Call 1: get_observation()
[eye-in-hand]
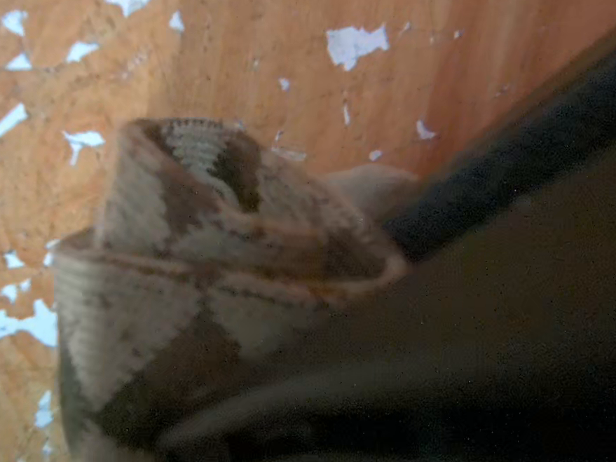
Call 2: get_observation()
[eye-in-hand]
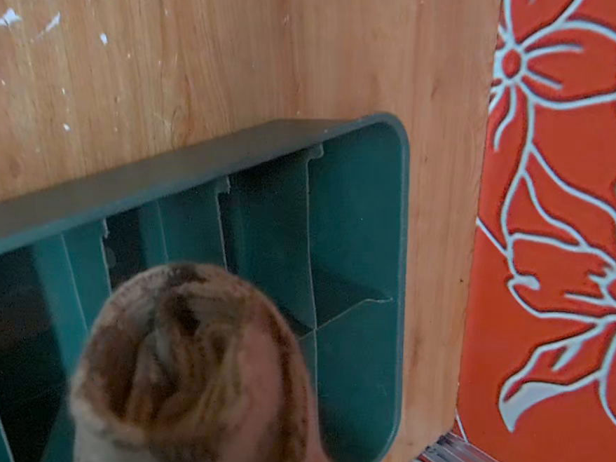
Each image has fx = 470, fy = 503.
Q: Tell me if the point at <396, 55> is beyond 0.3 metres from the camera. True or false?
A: True.
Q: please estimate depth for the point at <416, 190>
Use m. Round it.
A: 0.46 metres.
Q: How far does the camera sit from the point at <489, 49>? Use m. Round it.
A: 0.49 metres.
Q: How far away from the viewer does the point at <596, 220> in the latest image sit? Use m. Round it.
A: 0.51 metres.
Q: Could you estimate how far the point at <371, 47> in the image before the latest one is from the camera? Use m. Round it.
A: 0.13 metres.
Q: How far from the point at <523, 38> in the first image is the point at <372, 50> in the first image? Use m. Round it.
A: 0.06 metres.
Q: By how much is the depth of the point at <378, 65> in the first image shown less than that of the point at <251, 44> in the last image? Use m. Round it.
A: 0.17 metres.
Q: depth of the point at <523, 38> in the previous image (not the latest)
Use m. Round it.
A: 0.16 metres.
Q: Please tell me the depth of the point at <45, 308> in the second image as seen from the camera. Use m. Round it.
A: 0.24 metres.
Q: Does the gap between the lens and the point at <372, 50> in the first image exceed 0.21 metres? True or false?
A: False.
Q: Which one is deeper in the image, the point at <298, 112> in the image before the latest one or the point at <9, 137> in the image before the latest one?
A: The point at <298, 112> in the image before the latest one.
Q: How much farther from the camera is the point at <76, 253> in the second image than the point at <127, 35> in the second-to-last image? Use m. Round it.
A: 0.16 metres.
